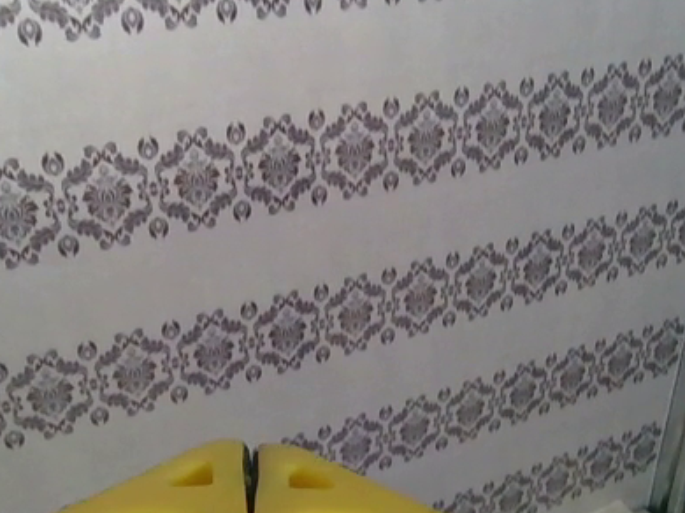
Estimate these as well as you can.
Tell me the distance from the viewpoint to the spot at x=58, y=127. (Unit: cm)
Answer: About 39.3cm from the camera.
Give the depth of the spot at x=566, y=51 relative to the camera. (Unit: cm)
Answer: About 55.3cm from the camera.
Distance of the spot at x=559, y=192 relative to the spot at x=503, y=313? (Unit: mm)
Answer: It's about 115mm.
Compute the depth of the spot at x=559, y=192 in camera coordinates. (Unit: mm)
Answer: Around 608mm.
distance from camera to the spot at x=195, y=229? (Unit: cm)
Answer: Its depth is about 46.3cm.
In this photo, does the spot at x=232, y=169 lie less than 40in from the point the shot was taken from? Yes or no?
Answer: yes
